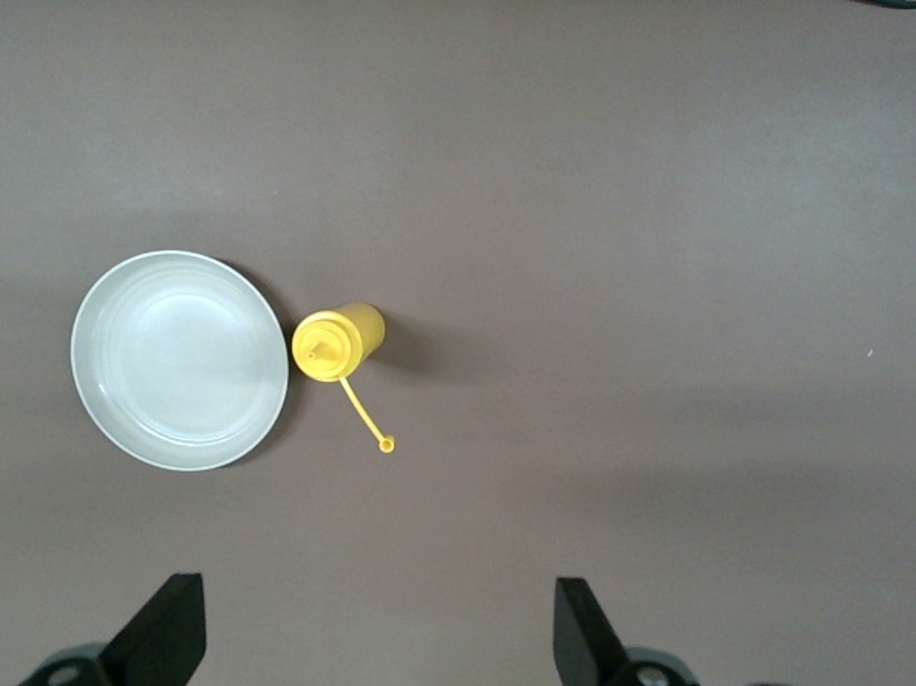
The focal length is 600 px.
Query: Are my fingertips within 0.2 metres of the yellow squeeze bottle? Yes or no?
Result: No
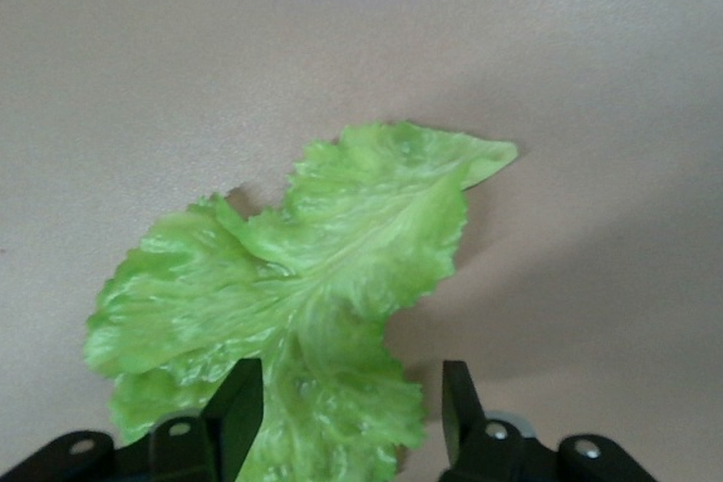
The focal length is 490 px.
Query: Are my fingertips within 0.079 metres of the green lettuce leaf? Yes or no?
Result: Yes
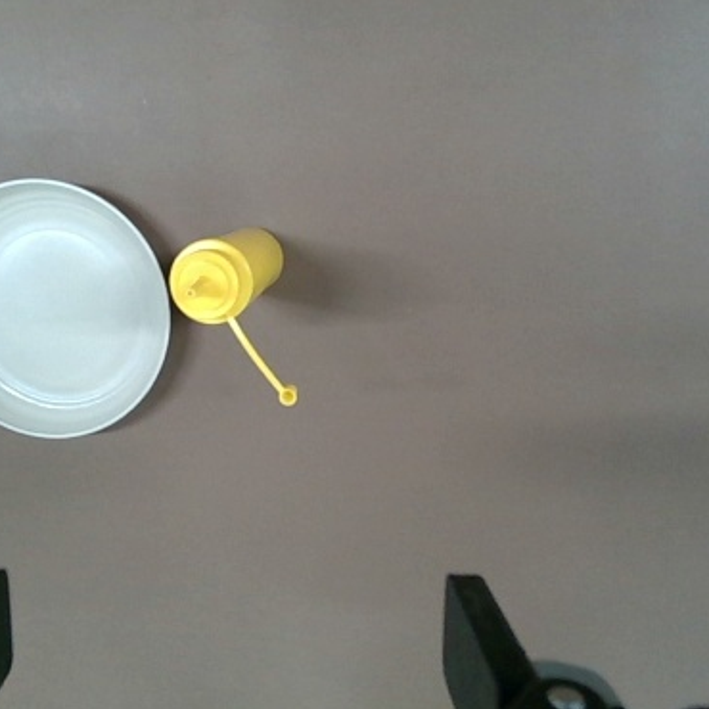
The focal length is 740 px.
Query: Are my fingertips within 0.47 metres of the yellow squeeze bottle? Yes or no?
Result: Yes
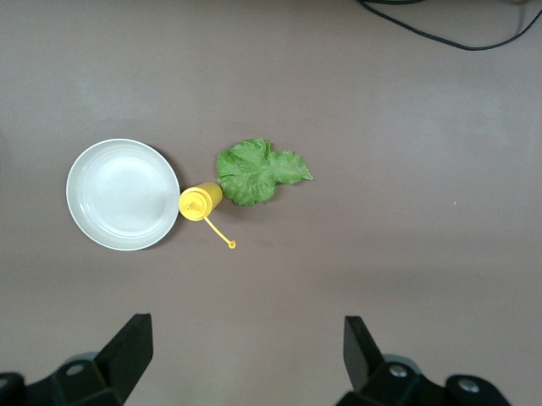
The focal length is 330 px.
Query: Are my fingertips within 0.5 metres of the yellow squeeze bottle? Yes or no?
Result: Yes
